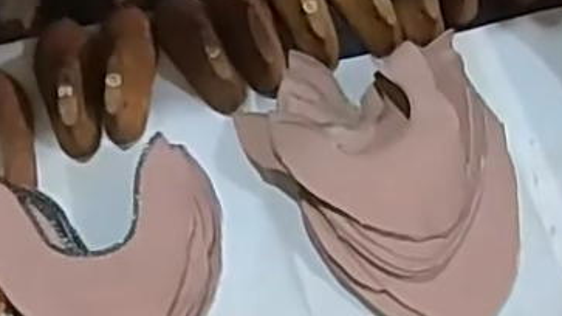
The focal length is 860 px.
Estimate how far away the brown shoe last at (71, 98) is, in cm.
76.4
